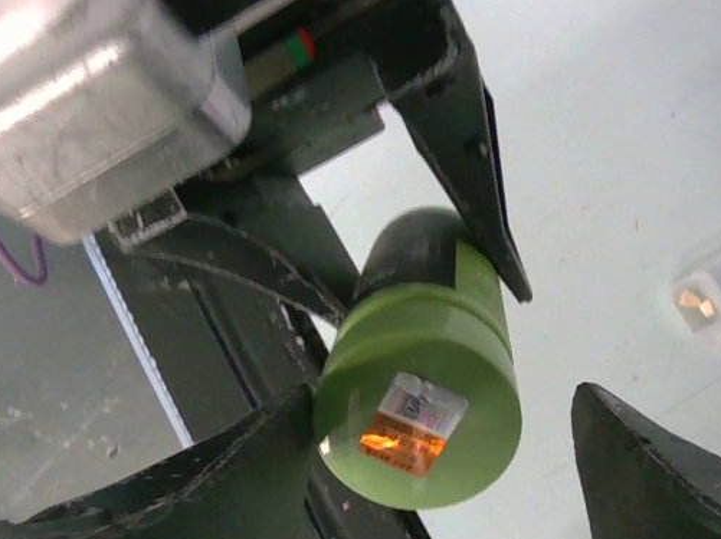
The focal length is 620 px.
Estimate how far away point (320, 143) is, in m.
0.20
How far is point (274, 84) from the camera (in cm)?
13.4
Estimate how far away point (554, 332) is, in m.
0.45
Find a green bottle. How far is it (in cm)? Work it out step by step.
Pixel: (416, 411)
Edges: (322, 375), (510, 345)
Size in pixels = √((510 - 322)² + (375 - 345)²) = 190 px
True size ≈ 4.5 cm
Distance from the camera = focal length · true size / size in pixels = 620 · 4.5 / 190 = 14.7 cm
